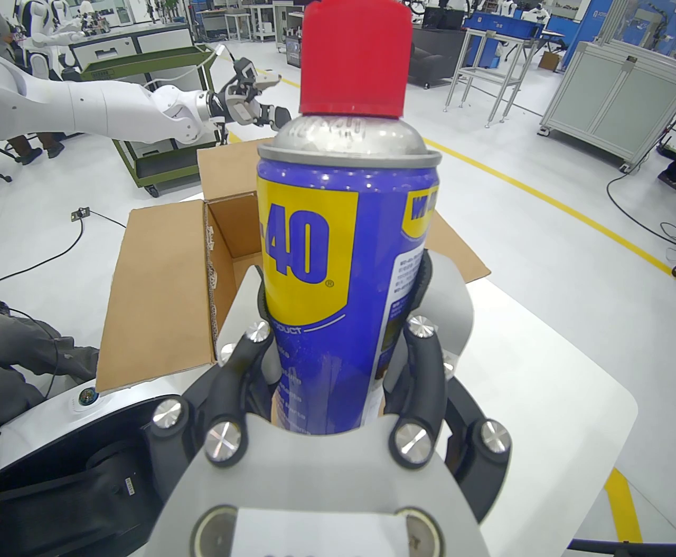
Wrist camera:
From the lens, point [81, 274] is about 120 cm away.
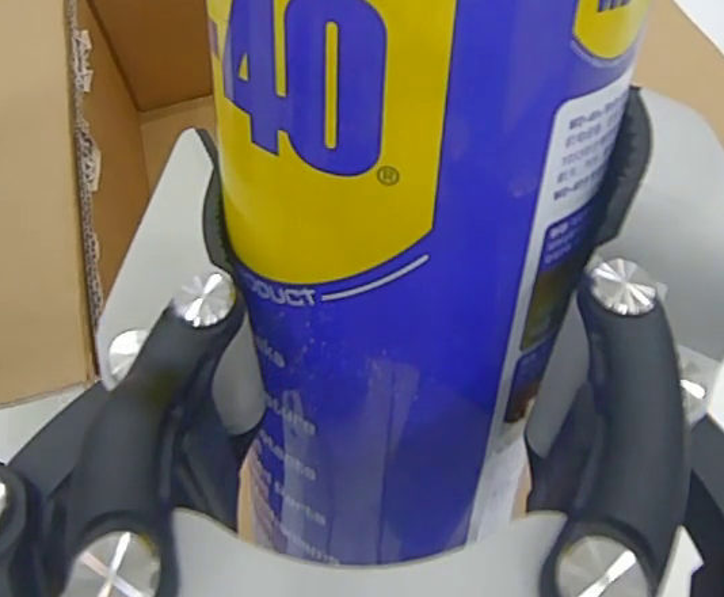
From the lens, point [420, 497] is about 12 cm away.
